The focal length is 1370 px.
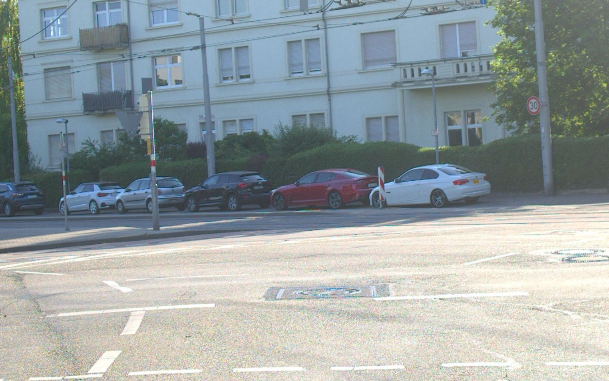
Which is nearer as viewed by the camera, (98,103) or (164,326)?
(164,326)

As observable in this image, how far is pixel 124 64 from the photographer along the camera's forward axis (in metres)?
79.0

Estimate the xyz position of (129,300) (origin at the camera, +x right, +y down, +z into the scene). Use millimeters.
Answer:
(-1841, 1152, 14407)

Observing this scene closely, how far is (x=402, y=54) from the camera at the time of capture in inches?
2757

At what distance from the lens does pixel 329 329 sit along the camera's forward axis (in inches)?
452

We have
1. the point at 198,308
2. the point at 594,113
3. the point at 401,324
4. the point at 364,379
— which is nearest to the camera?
the point at 364,379

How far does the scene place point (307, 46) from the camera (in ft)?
239

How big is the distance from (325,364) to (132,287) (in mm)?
6249

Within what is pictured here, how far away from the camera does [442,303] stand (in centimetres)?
1303

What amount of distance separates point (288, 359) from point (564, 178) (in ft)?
118

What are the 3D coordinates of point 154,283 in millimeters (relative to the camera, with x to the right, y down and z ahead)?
(-1763, 1080, 16068)

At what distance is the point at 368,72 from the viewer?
233 feet

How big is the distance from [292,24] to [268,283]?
5842 centimetres

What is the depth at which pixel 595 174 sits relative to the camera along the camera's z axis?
44.2 metres

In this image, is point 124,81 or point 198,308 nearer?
point 198,308

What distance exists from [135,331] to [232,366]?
2333 millimetres

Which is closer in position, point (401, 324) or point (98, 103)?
point (401, 324)

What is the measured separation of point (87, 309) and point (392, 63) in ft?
189

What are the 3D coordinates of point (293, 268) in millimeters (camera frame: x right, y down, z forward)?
(-142, 978, 17243)

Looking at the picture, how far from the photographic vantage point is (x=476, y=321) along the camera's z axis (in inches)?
462

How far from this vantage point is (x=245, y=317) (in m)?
12.4

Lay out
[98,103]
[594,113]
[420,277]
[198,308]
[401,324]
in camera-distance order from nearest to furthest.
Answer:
[401,324]
[198,308]
[420,277]
[594,113]
[98,103]

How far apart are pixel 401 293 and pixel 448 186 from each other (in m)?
31.1
